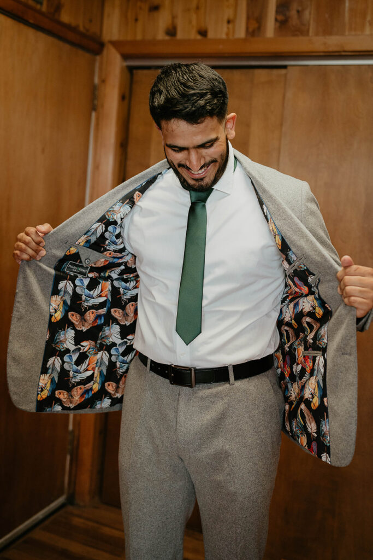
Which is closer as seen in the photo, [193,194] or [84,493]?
[193,194]

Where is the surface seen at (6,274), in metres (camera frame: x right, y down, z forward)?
(-0.76, -0.02, 2.12)

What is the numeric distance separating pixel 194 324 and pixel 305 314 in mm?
333

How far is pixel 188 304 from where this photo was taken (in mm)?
1331

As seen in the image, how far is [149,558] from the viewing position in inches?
56.3

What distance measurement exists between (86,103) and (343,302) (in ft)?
5.63

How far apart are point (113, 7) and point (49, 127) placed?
0.69m

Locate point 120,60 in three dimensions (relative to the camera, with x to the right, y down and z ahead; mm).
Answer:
(-318, -1053, 2422)

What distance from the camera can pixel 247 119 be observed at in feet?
7.54

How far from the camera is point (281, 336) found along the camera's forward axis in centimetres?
154

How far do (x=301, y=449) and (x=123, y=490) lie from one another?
1082 millimetres

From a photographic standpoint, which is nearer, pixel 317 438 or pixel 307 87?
pixel 317 438

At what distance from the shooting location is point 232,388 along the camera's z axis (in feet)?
4.42

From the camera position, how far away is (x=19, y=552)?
2.22 meters

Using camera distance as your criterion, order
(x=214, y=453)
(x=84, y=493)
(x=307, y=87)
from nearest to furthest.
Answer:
(x=214, y=453) → (x=307, y=87) → (x=84, y=493)

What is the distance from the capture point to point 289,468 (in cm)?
228

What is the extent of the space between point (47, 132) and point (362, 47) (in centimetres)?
137

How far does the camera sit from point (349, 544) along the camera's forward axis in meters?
2.23

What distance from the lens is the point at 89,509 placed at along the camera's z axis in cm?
260

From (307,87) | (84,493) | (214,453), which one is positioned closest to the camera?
(214,453)

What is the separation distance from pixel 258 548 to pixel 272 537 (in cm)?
109

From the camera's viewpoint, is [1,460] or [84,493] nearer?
[1,460]

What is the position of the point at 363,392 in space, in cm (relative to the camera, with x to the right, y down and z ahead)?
(77, 49, 218)
